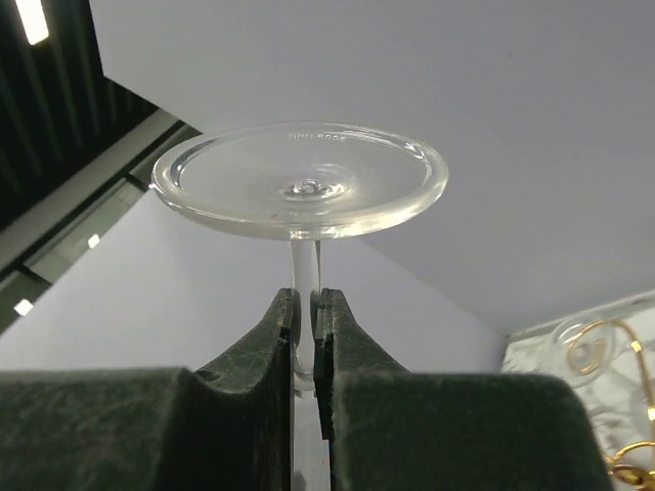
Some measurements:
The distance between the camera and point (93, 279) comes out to 0.777 m.
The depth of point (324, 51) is 0.680 m.
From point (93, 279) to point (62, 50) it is 1.844 m.
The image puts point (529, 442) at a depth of 0.031 m.
